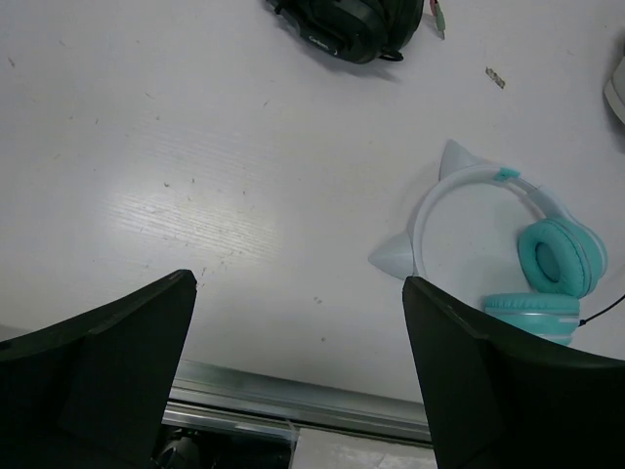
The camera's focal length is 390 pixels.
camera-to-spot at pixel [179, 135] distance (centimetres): 38.2
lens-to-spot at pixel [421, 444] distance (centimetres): 40.2
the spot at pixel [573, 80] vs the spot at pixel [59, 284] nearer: spot at pixel [59, 284]
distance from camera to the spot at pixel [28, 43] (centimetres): 36.2
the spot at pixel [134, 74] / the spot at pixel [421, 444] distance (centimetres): 48.0
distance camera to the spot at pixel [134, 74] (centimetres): 37.8
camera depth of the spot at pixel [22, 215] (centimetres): 35.0
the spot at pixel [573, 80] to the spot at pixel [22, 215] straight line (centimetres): 63.0
